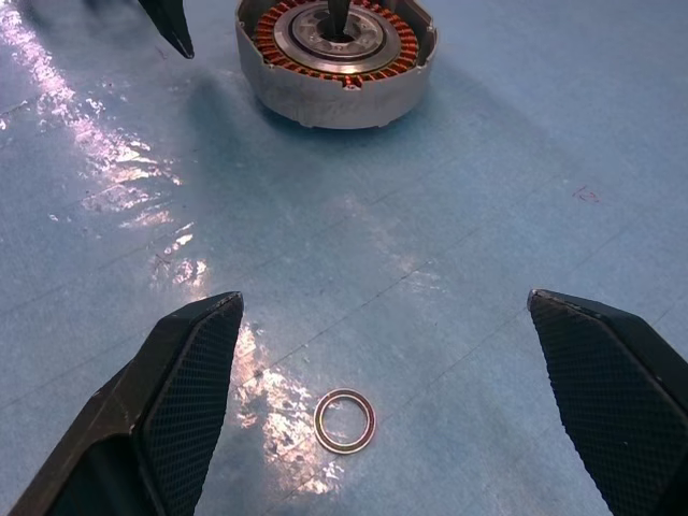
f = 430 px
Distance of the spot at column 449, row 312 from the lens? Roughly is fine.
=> around 17 centimeters
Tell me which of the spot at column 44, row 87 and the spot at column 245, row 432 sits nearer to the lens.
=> the spot at column 245, row 432
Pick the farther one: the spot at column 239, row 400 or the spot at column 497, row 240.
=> the spot at column 497, row 240
